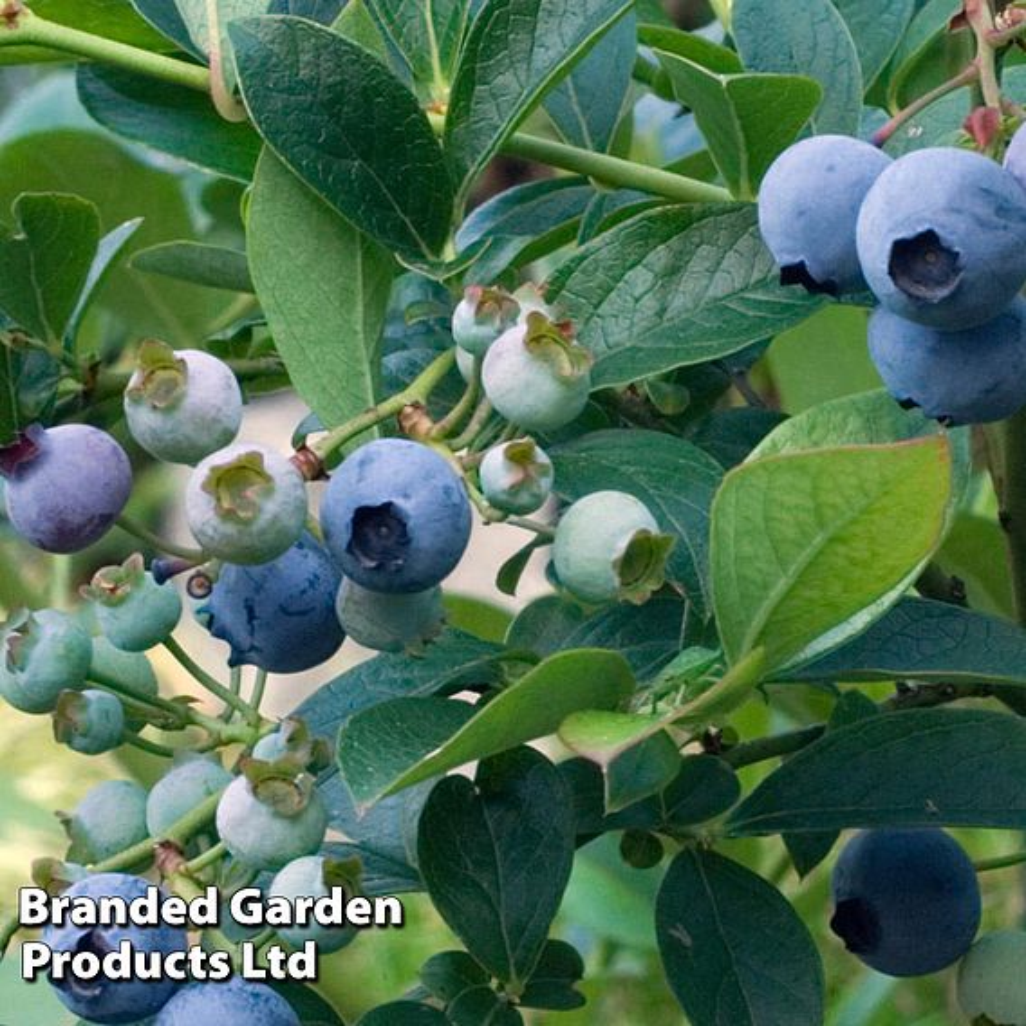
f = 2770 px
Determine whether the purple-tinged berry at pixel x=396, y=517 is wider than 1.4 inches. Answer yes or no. no
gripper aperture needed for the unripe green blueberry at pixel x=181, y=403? I'd say 0.5 inches.
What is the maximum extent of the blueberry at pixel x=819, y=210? around 0.6 inches
